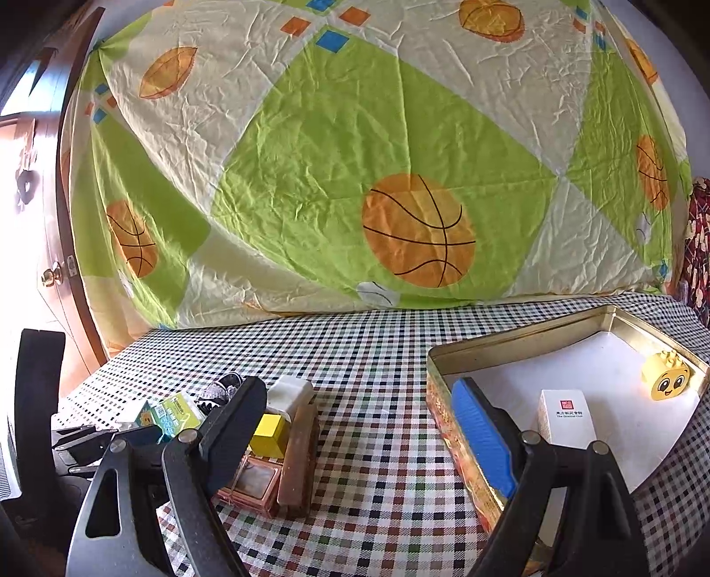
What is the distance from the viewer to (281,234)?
0.37 m

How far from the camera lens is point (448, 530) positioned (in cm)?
12.0

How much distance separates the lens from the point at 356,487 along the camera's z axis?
0.16 m

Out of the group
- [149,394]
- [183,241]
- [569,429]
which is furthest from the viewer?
[183,241]

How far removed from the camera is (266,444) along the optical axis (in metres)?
0.19

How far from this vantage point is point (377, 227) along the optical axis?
355mm

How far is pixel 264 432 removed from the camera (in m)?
0.19

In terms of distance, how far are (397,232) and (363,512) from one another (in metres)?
0.32

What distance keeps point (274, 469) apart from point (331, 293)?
296mm

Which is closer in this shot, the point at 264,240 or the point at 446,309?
the point at 264,240

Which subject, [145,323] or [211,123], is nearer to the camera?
[211,123]

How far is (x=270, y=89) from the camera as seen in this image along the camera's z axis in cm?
28.5

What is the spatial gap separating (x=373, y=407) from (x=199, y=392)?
0.700ft

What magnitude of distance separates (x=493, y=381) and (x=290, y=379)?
7.99 inches

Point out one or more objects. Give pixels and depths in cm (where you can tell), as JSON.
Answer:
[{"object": "white box", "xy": [564, 417], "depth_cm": 14.6}, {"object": "gold tin", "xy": [523, 341], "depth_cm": 24.9}, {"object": "yellow face brick", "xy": [665, 381]}]

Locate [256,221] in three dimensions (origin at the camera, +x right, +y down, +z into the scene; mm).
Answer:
(-149, -123, 368)

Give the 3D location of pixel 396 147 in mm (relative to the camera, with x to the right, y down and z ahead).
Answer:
(50, -207, 313)

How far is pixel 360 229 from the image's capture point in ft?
1.17
